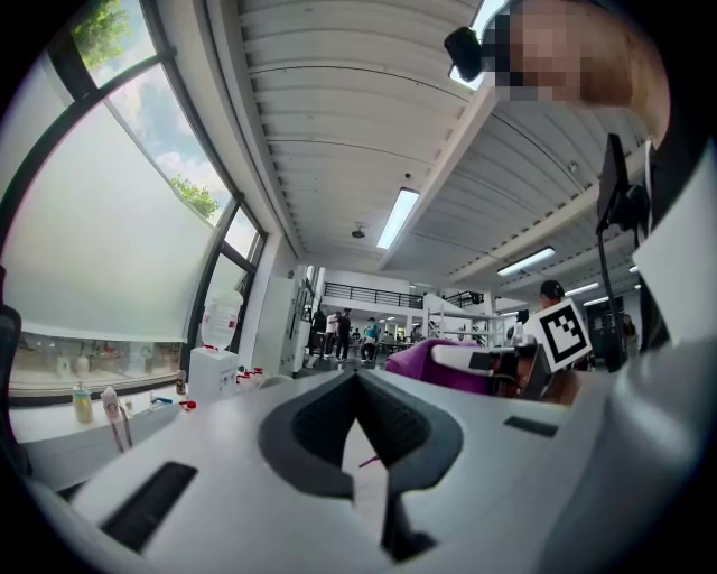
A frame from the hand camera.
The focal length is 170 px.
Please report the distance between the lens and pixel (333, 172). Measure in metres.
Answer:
around 1.73 m
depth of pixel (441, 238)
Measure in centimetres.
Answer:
around 272 cm
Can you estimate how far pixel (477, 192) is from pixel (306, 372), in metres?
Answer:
around 4.15 m
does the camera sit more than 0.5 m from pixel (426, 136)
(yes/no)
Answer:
yes
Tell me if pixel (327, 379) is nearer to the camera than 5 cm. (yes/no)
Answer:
no
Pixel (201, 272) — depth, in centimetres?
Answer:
around 140 cm
